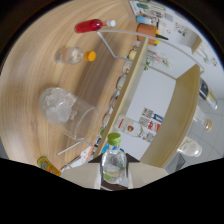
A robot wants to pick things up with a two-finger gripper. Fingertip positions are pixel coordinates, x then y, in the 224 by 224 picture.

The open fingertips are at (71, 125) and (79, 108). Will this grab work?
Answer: No

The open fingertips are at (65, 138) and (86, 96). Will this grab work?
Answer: Yes

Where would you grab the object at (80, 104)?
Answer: [[62, 138], [87, 95]]

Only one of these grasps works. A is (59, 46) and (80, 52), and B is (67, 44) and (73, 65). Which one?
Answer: B

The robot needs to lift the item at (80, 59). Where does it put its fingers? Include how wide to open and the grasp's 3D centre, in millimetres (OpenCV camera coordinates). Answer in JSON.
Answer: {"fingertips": [[67, 73], [73, 38]], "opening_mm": 77, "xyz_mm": [-81, -109, 123]}

